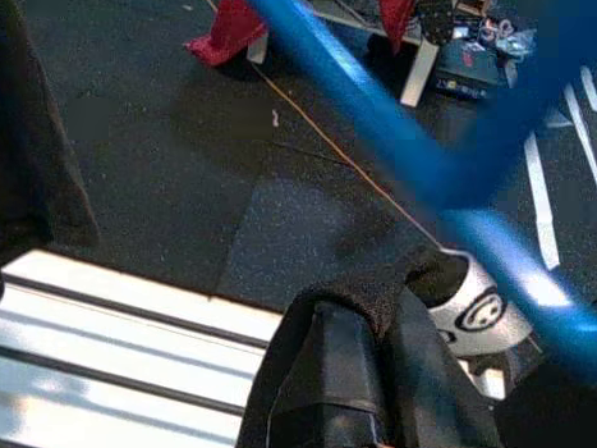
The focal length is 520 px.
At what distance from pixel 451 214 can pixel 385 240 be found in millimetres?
990

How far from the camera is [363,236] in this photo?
1.047m

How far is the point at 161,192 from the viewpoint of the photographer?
3.331ft

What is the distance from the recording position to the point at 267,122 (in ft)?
3.986

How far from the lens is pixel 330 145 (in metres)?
1.209

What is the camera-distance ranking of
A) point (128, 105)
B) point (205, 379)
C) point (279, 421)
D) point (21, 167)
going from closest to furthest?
point (279, 421) < point (21, 167) < point (205, 379) < point (128, 105)

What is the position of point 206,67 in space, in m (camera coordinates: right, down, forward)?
(-0.228, -0.389, 1.296)

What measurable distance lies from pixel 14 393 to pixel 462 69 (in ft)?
4.175

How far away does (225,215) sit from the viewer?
1.011 metres

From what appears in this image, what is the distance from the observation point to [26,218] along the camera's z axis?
1.440ft

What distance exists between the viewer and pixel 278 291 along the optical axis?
3.035 ft

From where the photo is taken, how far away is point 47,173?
0.395m

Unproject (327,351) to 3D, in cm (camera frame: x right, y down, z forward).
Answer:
(0.4, 1.8, 7.3)

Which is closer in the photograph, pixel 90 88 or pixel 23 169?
pixel 23 169

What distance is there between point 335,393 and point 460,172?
0.044 metres

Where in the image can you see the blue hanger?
(441, 178)

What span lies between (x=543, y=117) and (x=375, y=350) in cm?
4.6

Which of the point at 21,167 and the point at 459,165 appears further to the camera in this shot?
the point at 21,167
